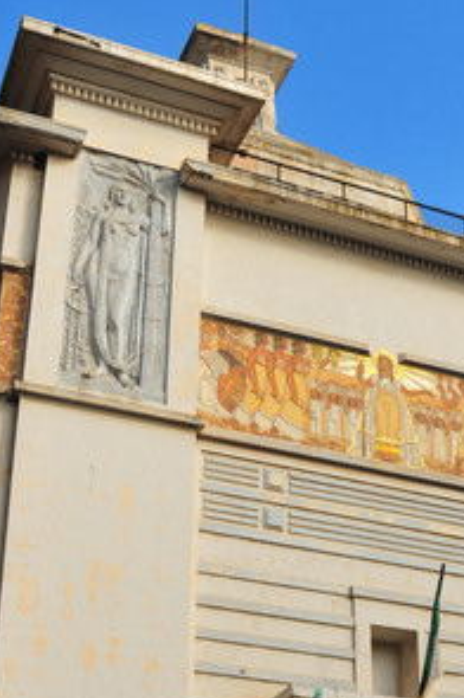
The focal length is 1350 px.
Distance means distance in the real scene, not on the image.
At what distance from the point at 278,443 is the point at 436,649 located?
350 centimetres

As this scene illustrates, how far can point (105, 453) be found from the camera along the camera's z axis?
17079 millimetres

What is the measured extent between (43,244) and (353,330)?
15.3ft

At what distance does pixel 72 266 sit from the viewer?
18.3m

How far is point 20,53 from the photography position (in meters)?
19.2

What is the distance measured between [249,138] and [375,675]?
391 inches

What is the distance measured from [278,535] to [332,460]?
4.71 feet

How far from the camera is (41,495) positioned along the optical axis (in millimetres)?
16481

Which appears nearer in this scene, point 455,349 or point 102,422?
point 102,422

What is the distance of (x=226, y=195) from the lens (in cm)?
1958

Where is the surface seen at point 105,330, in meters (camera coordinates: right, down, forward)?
(-1.64, -0.23, 17.95)

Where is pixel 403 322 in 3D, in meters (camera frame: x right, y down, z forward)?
(2.58, -0.40, 20.30)

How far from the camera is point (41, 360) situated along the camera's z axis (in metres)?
17.4

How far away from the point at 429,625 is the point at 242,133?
7794 millimetres

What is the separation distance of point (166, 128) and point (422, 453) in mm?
5866

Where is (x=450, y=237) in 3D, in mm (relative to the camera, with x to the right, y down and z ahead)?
(3321, -1687, 20539)

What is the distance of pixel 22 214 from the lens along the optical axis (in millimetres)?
18512

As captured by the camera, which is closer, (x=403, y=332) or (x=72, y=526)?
(x=72, y=526)

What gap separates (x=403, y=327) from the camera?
20249 mm

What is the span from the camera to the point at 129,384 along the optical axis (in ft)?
58.0

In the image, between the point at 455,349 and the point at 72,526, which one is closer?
the point at 72,526
